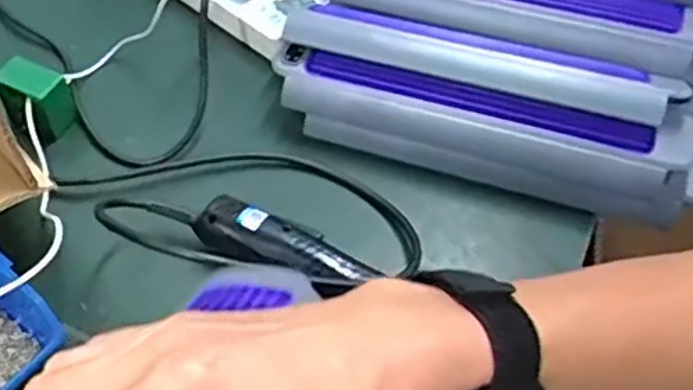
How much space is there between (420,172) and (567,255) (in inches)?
4.66

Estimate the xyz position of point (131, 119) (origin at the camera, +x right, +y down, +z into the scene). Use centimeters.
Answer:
(-17.9, -6.3, 65.4)

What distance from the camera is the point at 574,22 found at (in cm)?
64.7

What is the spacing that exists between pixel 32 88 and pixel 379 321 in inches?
16.63

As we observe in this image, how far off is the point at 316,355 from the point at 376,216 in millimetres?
333

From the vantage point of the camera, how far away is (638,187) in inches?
23.39

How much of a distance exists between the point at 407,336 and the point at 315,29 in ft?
1.242

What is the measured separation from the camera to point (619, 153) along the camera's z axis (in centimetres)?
59.0

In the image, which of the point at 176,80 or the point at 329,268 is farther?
the point at 176,80

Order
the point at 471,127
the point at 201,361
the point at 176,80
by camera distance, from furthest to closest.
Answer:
the point at 176,80 → the point at 471,127 → the point at 201,361

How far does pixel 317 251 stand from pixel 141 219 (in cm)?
13.3

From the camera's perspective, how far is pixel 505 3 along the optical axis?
67.0 centimetres

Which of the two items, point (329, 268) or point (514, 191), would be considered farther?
point (514, 191)

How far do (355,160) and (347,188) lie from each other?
0.025m

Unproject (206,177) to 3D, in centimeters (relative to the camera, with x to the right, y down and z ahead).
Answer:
(-11.0, -1.4, 62.7)

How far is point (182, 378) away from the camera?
0.255 meters

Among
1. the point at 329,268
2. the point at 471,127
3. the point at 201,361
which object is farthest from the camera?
the point at 471,127

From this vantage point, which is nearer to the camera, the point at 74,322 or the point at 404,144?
the point at 74,322

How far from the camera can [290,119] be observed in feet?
2.120

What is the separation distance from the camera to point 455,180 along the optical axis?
2.070ft

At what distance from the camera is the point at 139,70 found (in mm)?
692

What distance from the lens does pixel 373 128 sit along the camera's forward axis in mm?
629

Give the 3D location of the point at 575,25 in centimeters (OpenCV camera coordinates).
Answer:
(17.3, -13.1, 64.7)
